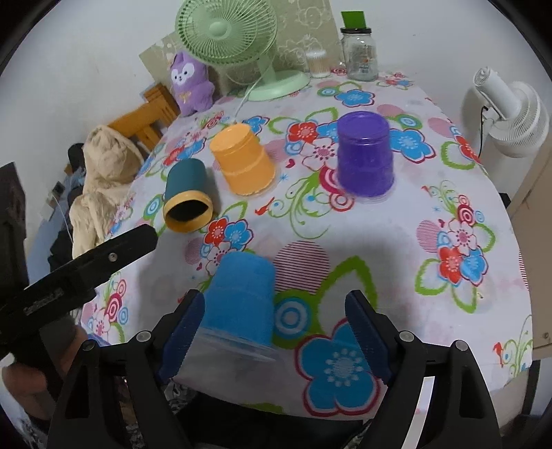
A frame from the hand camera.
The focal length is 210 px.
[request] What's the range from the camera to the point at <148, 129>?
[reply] Approximately 0.647 m.
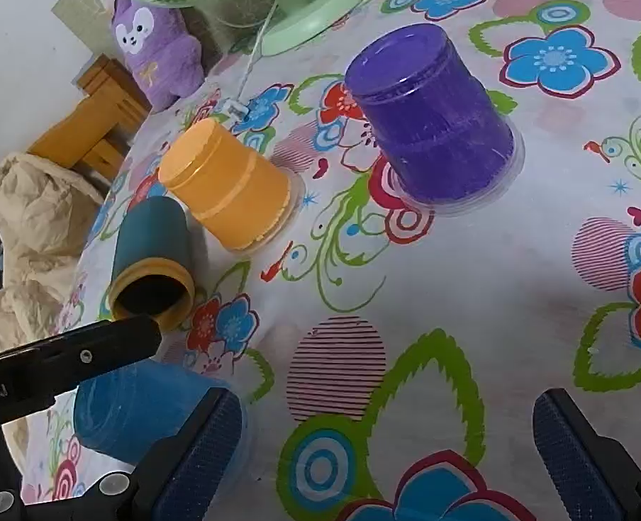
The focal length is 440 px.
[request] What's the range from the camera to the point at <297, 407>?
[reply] Approximately 0.214 m.
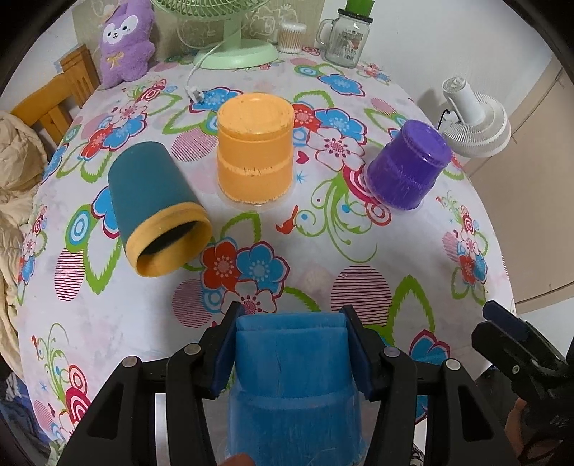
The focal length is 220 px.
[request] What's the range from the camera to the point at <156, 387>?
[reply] Approximately 0.062 m.
